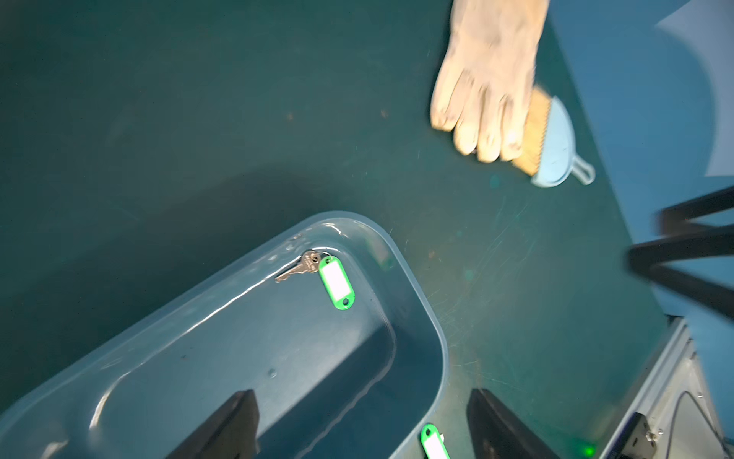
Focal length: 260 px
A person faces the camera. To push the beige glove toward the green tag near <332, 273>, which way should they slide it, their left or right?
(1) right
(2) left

(1)

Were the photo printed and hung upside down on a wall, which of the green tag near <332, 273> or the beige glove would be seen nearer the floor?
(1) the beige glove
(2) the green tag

(1)

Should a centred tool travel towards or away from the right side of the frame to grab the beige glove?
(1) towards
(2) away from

(1)

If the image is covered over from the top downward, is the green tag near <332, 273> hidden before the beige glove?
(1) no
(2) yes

(1)

